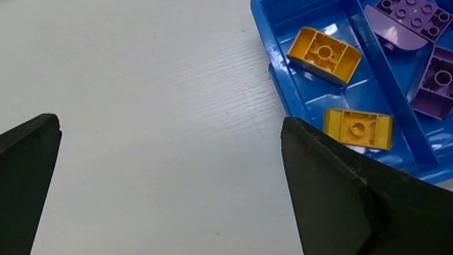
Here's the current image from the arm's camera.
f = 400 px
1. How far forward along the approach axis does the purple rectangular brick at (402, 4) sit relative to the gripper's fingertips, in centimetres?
21.9 cm
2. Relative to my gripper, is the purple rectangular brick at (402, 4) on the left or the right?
right
